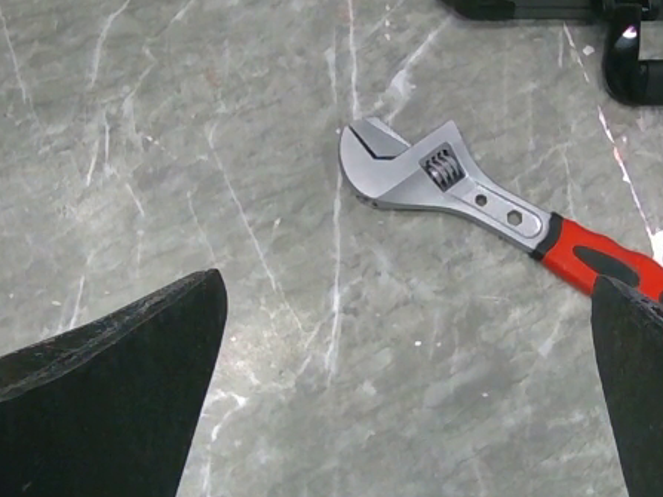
Depth of the surface at 402,61 from the viewer?
(A) 7 inches
(B) 15 inches
Answer:
B
Where along the depth axis is the surface at 404,126, counting from the camera?
(A) 24 inches
(B) 14 inches
Answer:
B
How far off is the surface at 110,405 from whoever took this picture?
(A) 2 inches
(B) 8 inches
(C) 4 inches
Answer:
C
How far into the scene is the surface at 273,223, counting from the camera?
(A) 26 inches
(B) 14 inches
Answer:
B
